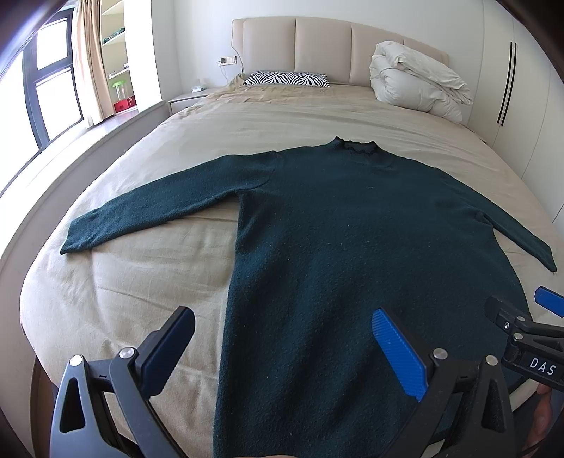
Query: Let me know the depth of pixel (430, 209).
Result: It's roughly 32.4 cm from the lens.
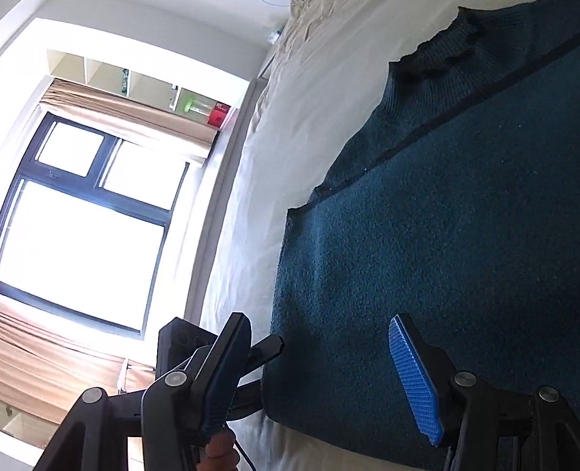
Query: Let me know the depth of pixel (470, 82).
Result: It's roughly 17.0 cm from the lens.
